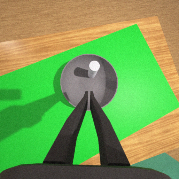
1. Please report the distance between the lens and the bowl at pixel (82, 82).
Approximately 27.4 cm.
2. Check if the spot at (59, 101) is closer to camera than the cylinder at pixel (93, 68). (Y/N)
N.
3. From the viewpoint of this shot, is the spot at (31, 79) under 60 cm away? (Y/N)
Y.
4. Give me the range from the camera to the spot at (148, 114).
Approximately 28.6 cm.
5. Find the distance between the spot at (31, 79) and the spot at (148, 114).
Approximately 44.5 cm.
6. depth of the spot at (110, 39)
Approximately 30.3 cm.
7. In this picture, how far from the camera is the spot at (2, 11)?
Approximately 107.7 cm.
